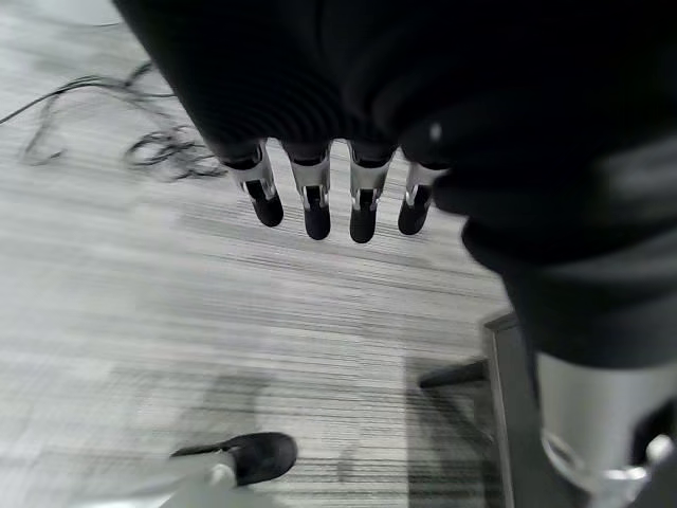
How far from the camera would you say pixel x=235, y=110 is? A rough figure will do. Somewhere near 7cm.
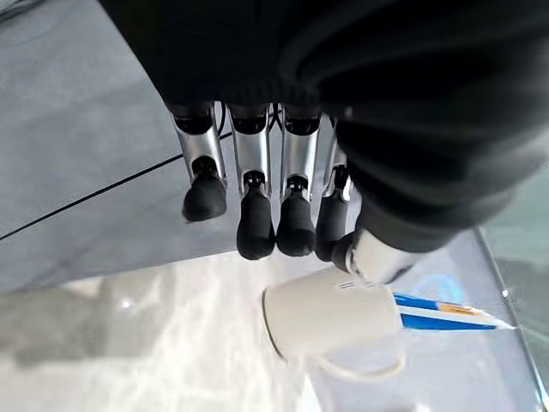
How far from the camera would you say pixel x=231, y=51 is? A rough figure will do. Somewhere near 6cm.
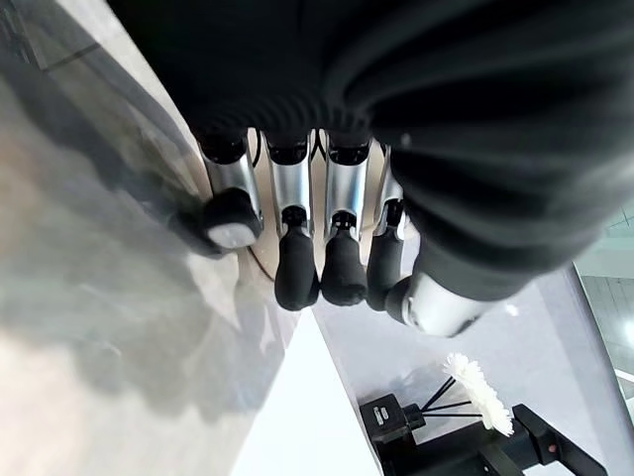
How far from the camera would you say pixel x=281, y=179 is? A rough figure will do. Somewhere near 13cm.
